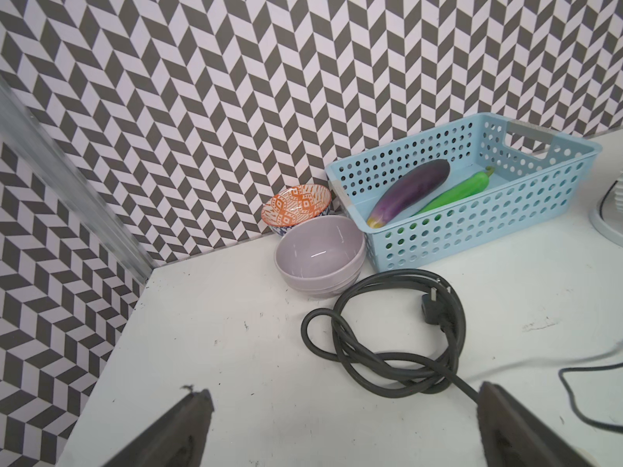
In the comparison between the spot at pixel (89,306) and the spot at pixel (583,341), the closer to the camera is the spot at pixel (583,341).
The spot at pixel (347,185) is at a depth of forty-seven centimetres.
Along the camera's viewing axis, the spot at pixel (301,128) is forty-five centimetres out.
From the camera's viewpoint, the farther of the spot at pixel (554,356) and the spot at pixel (284,239) is the spot at pixel (284,239).
